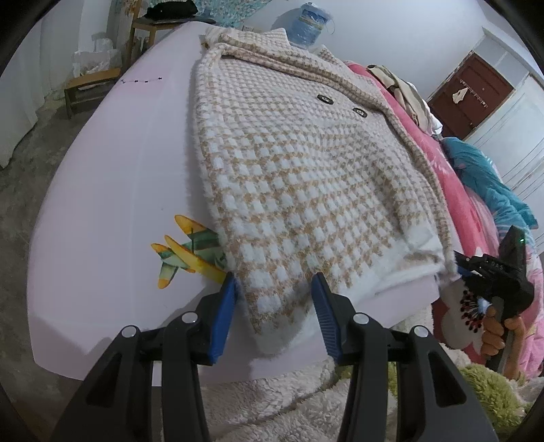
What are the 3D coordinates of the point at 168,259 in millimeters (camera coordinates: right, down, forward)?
(-59, 18, 108)

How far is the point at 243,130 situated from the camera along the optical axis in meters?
0.155

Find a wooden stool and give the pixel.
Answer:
(87, 84)

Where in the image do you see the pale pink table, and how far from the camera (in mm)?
(102,203), 102 mm

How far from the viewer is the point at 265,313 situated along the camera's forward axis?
4.22 inches

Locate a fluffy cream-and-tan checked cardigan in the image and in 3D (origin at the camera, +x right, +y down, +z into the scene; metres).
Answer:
(305, 176), at (0.024, -0.038, 0.146)

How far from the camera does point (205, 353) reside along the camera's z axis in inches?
2.41

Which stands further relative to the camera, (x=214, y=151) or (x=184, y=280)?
(x=214, y=151)

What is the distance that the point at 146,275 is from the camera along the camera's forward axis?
9.8 centimetres

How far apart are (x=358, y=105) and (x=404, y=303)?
39.3 cm

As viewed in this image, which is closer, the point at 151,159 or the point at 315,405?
the point at 315,405

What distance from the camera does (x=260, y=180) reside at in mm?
134

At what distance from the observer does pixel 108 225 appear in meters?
0.099

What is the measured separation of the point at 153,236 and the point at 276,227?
0.074 m

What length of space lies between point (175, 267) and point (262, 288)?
0.166 feet

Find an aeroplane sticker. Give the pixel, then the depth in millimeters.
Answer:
[186,255], 113 millimeters

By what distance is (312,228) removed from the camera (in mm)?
131

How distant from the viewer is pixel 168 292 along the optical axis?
100 mm

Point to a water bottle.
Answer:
[308, 24]

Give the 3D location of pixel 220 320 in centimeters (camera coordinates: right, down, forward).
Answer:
(-2.1, 3.8, 7.9)

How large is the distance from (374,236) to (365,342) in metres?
0.110

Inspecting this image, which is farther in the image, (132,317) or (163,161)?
(163,161)
